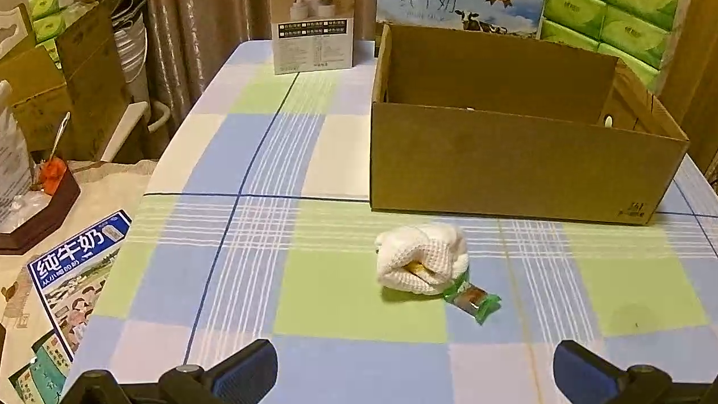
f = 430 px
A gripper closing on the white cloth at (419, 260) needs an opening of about 0.059 m.
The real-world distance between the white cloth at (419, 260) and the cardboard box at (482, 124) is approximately 0.133 m.
